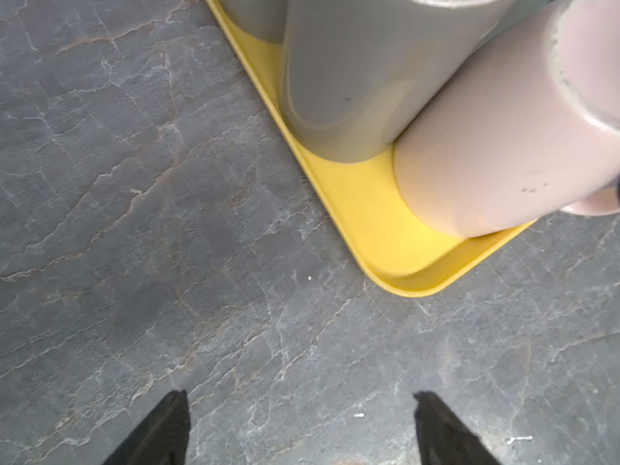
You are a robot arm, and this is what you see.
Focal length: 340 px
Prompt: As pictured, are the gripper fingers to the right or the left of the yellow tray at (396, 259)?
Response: Left.

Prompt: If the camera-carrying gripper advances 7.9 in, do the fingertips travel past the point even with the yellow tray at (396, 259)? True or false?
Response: True.

